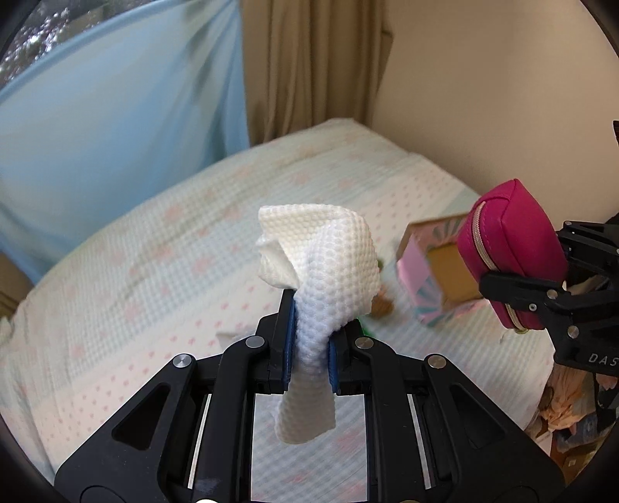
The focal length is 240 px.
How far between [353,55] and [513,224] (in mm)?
995

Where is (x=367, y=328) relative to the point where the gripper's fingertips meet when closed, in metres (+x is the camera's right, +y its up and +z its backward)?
(0.100, -0.120, -0.255)

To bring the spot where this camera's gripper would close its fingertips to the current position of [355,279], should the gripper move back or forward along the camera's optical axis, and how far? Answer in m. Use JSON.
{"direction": "back", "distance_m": 0.032}

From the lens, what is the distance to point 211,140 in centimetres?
81.9

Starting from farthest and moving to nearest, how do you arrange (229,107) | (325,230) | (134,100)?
1. (229,107)
2. (134,100)
3. (325,230)

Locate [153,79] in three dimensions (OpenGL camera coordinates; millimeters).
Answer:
(-507, 517, -517)

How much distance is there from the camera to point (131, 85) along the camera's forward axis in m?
0.48

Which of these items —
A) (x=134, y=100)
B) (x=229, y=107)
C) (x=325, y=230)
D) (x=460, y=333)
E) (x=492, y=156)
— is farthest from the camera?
(x=229, y=107)

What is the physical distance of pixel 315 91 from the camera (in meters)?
0.79

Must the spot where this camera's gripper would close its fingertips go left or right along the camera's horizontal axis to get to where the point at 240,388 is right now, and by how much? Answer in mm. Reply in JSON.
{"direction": "left", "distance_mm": 19}

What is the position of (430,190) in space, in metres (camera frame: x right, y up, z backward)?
(0.347, 0.141, -0.624)

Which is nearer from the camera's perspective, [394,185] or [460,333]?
[460,333]

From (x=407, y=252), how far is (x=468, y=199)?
390 mm

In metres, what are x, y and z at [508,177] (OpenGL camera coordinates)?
(0.699, 0.219, -0.606)

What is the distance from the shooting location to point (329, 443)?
0.26 metres

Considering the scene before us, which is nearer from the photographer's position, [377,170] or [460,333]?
[460,333]

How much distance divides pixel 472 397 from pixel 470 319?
1.456 feet

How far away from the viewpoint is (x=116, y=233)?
484mm

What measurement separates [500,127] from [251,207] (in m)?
0.83

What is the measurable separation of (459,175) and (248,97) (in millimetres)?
825

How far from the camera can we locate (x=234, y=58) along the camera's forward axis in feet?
2.08

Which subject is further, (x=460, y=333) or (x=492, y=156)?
(x=492, y=156)

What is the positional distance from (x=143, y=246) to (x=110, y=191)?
1.354 ft

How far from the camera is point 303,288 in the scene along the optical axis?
0.10 meters

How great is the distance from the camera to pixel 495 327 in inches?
14.03

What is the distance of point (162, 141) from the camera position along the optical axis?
2.240ft

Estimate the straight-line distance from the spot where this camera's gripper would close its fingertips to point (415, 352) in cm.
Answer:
33.0
